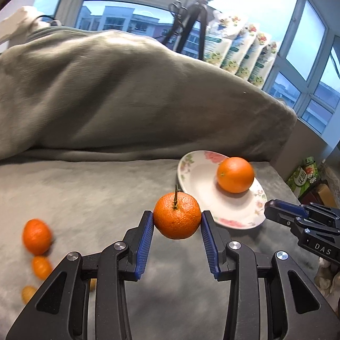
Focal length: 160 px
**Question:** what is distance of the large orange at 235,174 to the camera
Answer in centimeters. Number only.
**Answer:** 25.1

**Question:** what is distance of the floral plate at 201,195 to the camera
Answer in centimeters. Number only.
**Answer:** 26.2

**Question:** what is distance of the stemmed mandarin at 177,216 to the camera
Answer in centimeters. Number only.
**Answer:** 10.6

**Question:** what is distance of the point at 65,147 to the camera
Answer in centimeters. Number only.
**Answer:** 23.2

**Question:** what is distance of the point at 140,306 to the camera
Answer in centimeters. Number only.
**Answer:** 11.8

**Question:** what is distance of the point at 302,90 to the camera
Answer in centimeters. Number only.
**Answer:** 119.5

